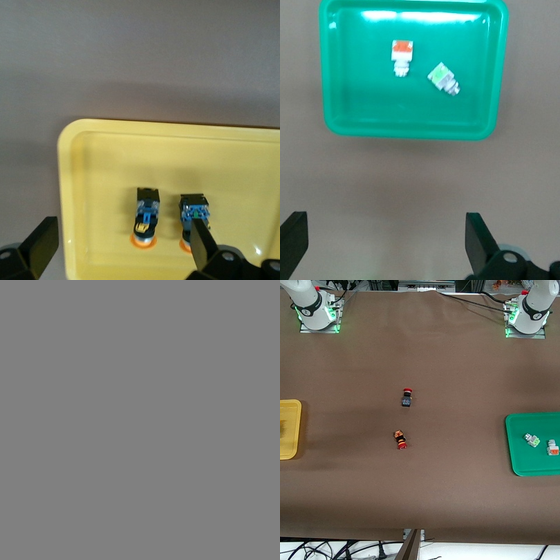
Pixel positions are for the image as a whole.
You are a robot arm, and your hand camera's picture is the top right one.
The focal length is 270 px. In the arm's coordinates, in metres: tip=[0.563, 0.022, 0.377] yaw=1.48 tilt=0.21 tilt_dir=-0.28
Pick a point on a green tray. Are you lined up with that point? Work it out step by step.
Green tray: at (340, 87)
Going straight down, the gripper lands at: (406, 91)
Offset right in the image: about -0.131 m
Offset up in the image: about 0.012 m
Image right, in the arm's axes = (cos(yaw), sin(yaw)) = (cos(1.48), sin(1.48)) = (0.091, 0.996)
Image up, in the arm's axes = (-sin(yaw), cos(yaw)) = (-0.996, 0.091)
Move = offset right * image right + offset up * image up = -0.131 * (0.091, 0.996) + 0.012 * (-0.996, 0.091) = (-0.024, -0.129) m
Goal = tip + move = (0.563, 0.022) + (-0.024, -0.129) = (0.539, -0.107) m
Length of the move = sqrt((-0.024)^2 + (-0.129)^2) = 0.131 m
Lined up (within 0.02 m)? 0.131 >= 0.02, so no
